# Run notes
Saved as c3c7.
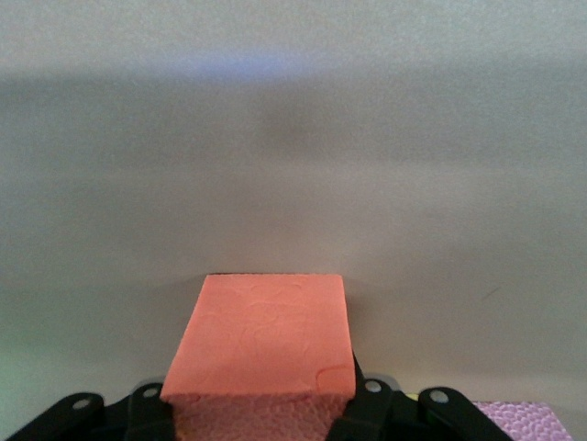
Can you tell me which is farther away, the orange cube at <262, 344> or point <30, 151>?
That would be point <30, 151>.
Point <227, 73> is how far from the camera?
The camera is 121 millimeters from point <227, 73>.
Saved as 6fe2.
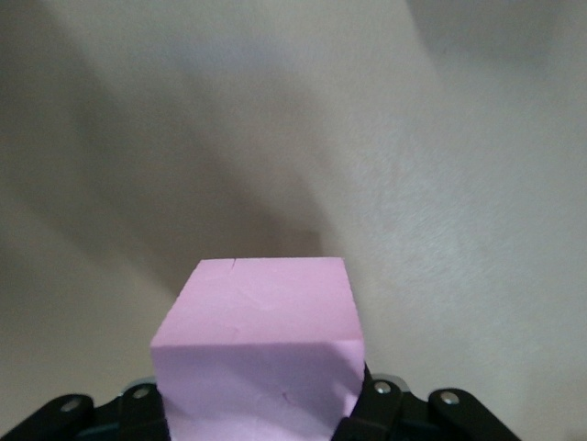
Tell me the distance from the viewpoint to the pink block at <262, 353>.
The camera is 103 millimeters from the pink block at <262, 353>.
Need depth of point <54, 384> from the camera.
That's 221 millimeters.
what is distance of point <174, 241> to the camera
I'd estimate 198 millimeters.
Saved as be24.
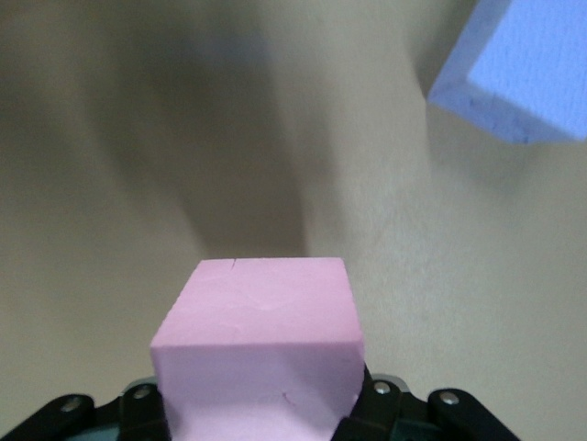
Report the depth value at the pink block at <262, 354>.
Depth: 104 millimeters.
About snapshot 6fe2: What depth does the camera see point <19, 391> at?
Estimated at 224 millimeters.
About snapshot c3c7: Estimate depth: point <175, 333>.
That's 177 millimeters.
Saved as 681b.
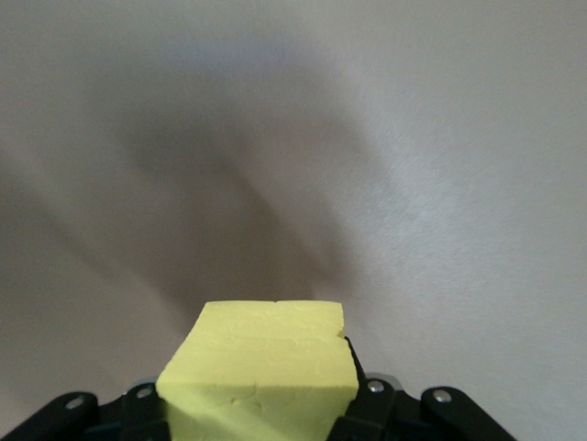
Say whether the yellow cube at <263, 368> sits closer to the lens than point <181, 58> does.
yes
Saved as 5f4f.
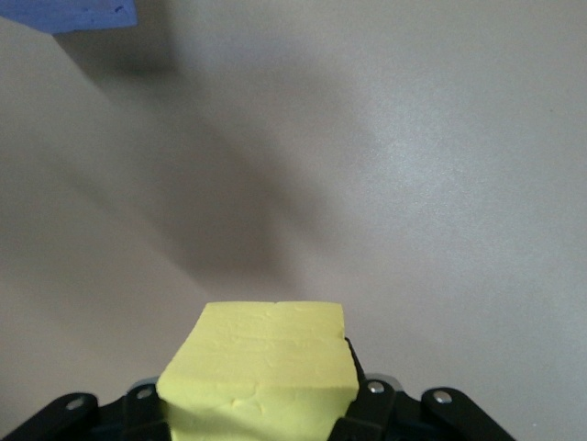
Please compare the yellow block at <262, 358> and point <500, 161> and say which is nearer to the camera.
The yellow block at <262, 358>, I think.
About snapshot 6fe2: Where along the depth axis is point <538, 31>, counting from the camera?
169 millimeters.
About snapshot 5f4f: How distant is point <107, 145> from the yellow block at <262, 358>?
It comes to 192 millimeters.
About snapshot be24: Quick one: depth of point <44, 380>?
Approximately 276 millimeters.
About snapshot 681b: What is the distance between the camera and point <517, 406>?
197 millimeters, roughly.
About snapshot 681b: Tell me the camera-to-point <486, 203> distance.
Point <486, 203> sits about 176 millimeters away.
